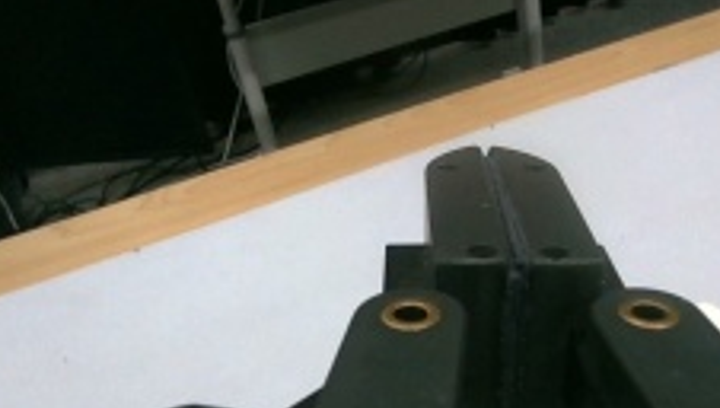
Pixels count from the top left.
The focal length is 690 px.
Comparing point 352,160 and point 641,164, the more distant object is point 352,160.
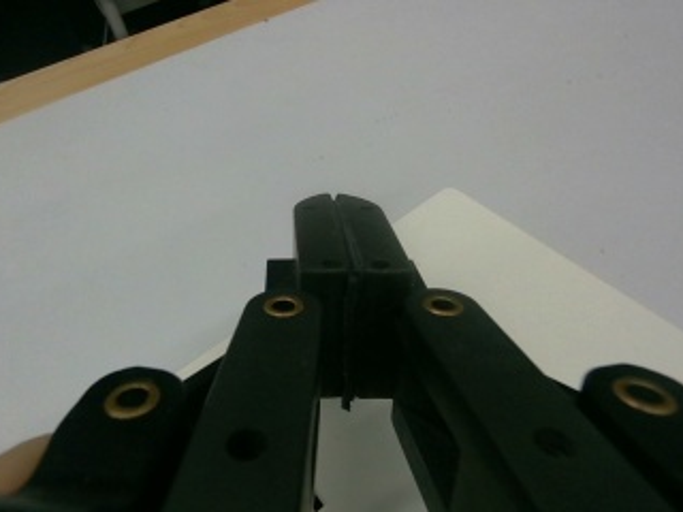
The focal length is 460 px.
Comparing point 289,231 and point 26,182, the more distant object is point 26,182.
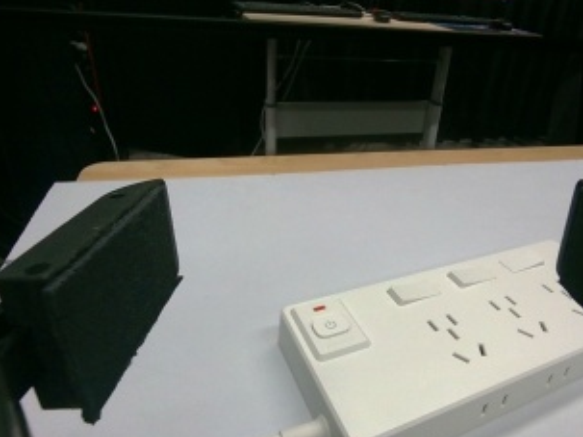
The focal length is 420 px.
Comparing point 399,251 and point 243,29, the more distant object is point 243,29.
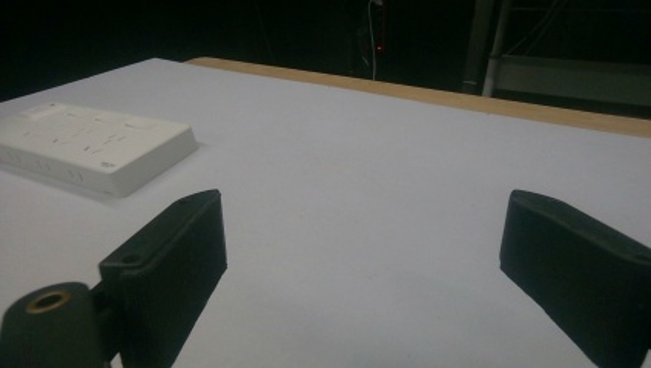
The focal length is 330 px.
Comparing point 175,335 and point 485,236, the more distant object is point 485,236.
